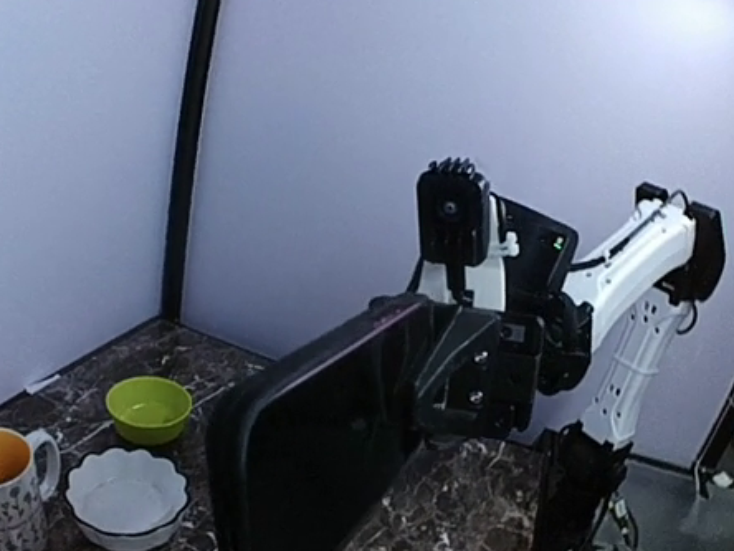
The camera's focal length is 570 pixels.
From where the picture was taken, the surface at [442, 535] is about 631 mm away.
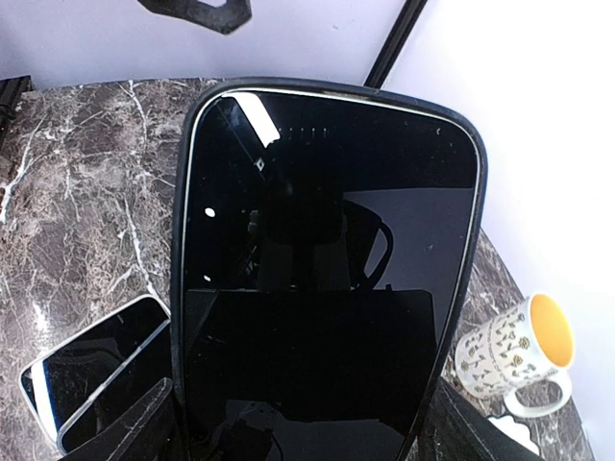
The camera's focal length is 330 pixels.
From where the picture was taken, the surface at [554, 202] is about 407 mm away.
